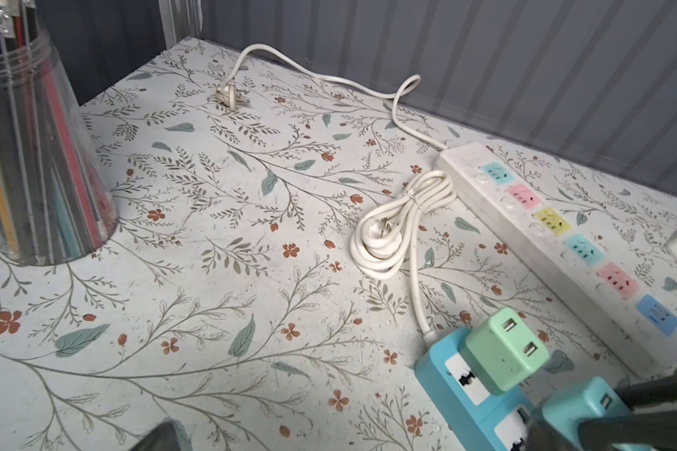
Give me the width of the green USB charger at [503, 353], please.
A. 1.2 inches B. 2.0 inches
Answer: B
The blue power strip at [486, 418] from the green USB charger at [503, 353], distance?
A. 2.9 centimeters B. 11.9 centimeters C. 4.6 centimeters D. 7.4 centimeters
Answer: C
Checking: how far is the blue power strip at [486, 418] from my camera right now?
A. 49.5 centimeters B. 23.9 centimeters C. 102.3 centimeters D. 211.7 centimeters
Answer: B
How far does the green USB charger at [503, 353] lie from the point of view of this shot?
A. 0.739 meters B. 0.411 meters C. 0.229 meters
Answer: C
